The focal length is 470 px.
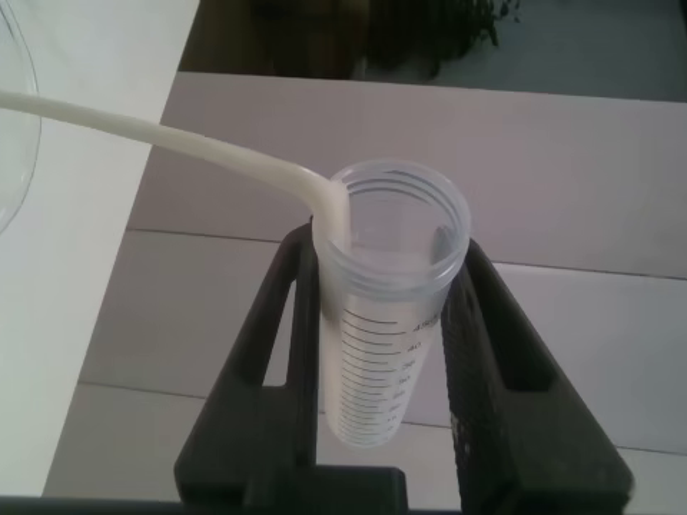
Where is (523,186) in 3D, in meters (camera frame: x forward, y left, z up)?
(1.121, -0.432, 0.170)

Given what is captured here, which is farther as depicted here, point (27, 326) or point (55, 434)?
point (55, 434)

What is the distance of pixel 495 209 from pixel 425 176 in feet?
3.528

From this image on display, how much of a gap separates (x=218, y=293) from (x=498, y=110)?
795mm

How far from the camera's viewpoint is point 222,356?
104.5cm

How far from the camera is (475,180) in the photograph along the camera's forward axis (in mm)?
1115

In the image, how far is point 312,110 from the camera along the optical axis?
3.631 ft

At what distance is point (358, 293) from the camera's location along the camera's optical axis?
10.2 cm

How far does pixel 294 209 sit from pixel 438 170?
1.184ft

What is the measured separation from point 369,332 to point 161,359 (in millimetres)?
1041

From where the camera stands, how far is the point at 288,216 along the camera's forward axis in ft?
3.786

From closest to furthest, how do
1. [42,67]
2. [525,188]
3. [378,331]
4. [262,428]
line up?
1. [262,428]
2. [378,331]
3. [42,67]
4. [525,188]

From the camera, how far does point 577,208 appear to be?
3.709 feet

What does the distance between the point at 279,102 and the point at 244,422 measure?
1120 millimetres

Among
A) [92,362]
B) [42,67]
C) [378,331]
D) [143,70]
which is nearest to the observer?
[378,331]

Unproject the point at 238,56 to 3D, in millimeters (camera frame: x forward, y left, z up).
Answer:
(2846, 644, 1233)

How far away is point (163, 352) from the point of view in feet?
3.439

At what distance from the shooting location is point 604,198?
1.128m

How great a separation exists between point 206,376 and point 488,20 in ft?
11.707

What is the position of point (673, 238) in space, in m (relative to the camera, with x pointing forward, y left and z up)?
(1.134, -0.807, 0.047)

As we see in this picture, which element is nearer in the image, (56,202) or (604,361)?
(56,202)

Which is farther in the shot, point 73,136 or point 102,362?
point 102,362

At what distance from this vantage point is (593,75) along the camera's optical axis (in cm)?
325.7
